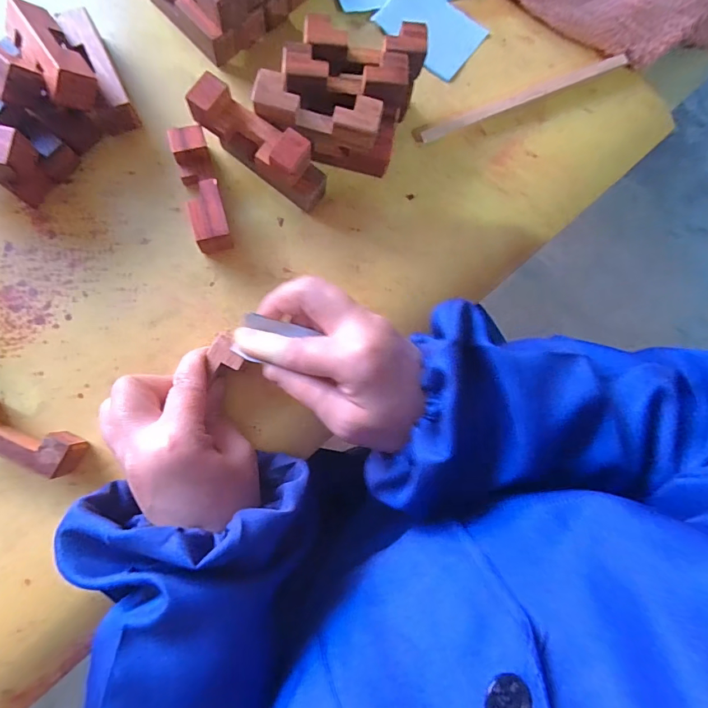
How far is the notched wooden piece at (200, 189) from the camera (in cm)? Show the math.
Edges: (184, 126), (217, 252)
Real span ≈ 8.5 cm
Span in the image = √((217 - 184)² + (252 - 126)²) = 130 px
Focal length ≈ 420 px
Depth = focal length × real span / span in the image = 420 × 8.5 / 130 = 27.5 cm
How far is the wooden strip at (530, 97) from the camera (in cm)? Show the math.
Edges: (415, 138), (628, 59)
Real span ≈ 16.7 cm
Span in the image = √((628 - 415)² + (138 - 59)²) = 227 px
Depth = focal length × real span / span in the image = 420 × 16.7 / 227 = 30.9 cm
